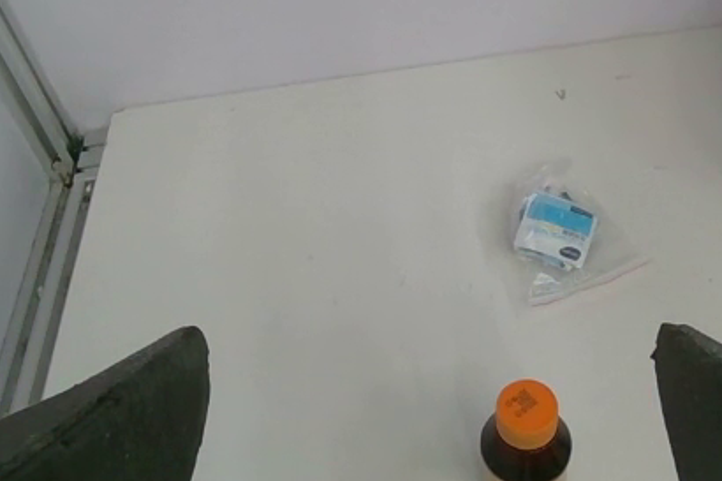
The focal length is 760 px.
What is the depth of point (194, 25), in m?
0.628
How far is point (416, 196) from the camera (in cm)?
58.0
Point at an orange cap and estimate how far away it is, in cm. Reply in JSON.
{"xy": [527, 413], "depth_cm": 34.3}
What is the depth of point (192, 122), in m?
0.657
